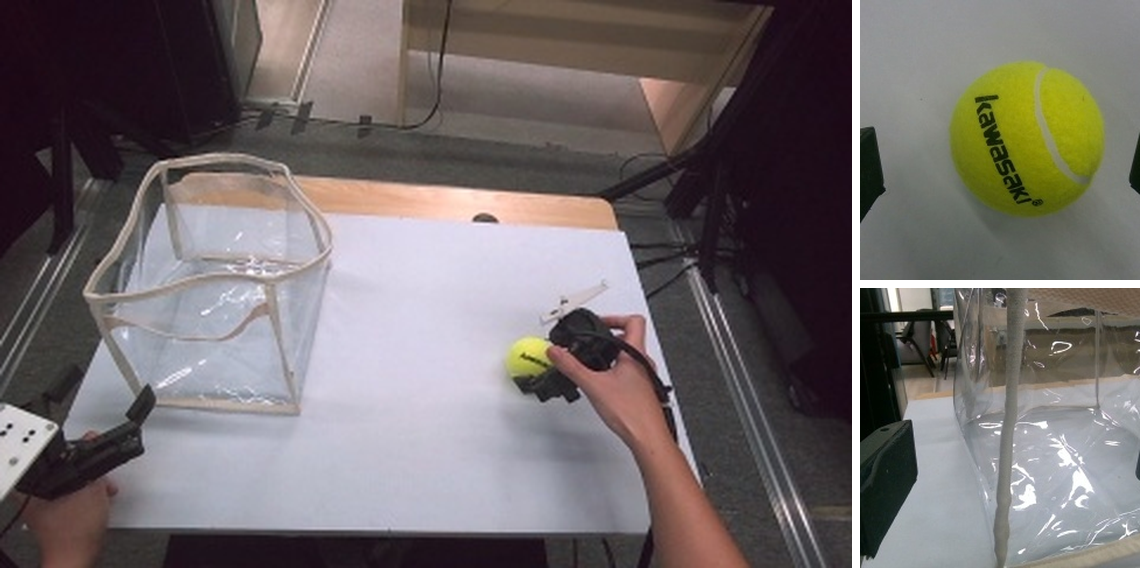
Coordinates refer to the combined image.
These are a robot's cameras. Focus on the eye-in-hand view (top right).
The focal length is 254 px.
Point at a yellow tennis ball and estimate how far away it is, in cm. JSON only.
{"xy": [1027, 138], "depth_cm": 8.2}
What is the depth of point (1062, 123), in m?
0.084
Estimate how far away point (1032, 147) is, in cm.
8.2
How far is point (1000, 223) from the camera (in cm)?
14.1
